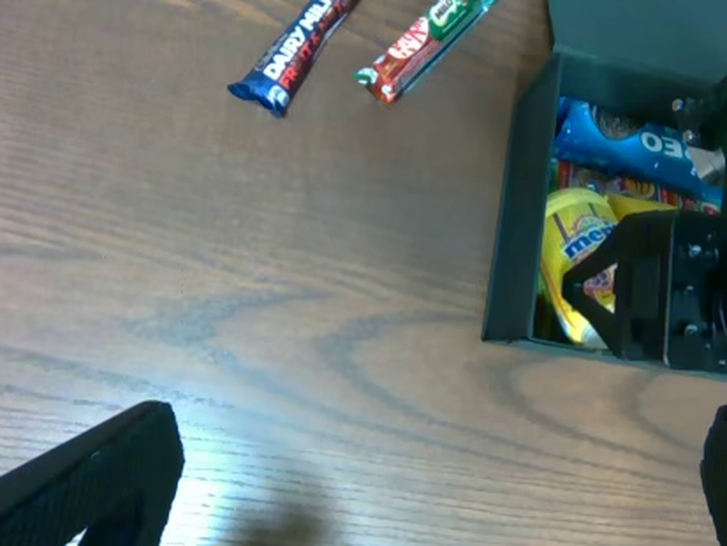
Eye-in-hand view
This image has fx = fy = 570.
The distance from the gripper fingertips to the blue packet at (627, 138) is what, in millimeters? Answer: 336 millimetres.
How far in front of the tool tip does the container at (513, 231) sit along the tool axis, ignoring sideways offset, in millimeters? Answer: 267 millimetres.
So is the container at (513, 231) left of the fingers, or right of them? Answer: Right.
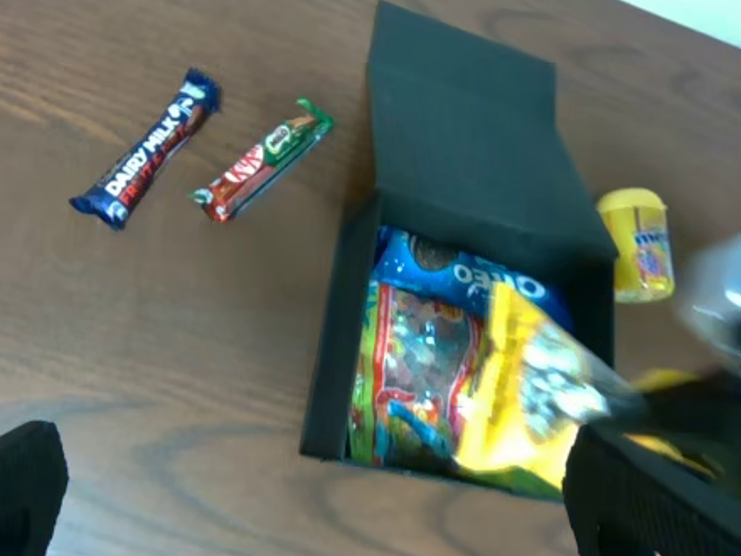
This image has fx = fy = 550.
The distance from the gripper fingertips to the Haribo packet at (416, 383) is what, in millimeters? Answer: 317 millimetres.
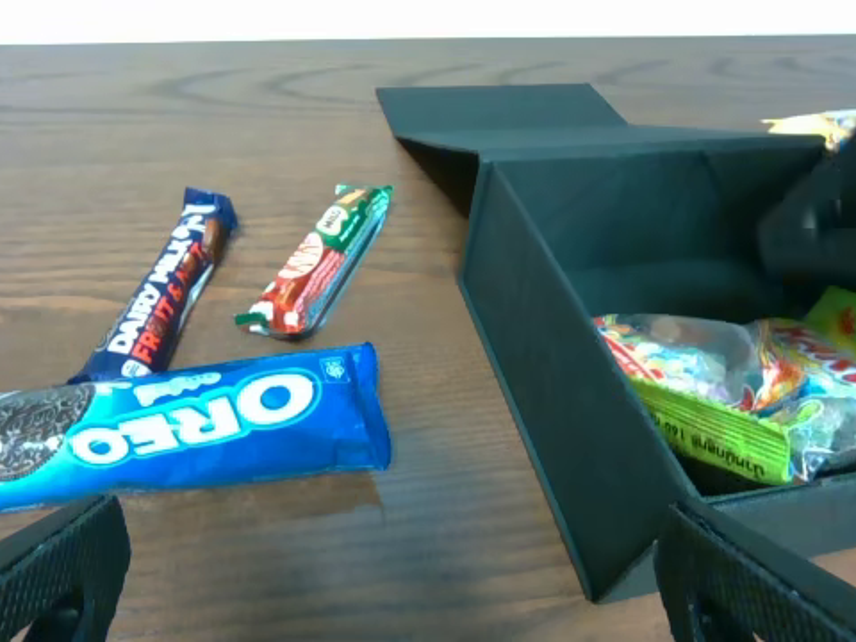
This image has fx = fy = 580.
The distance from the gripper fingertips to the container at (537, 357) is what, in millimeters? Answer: 162 millimetres.
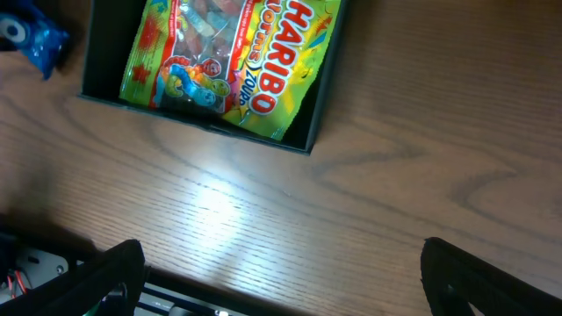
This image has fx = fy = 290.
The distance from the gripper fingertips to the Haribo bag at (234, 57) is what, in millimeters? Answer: 221 millimetres.
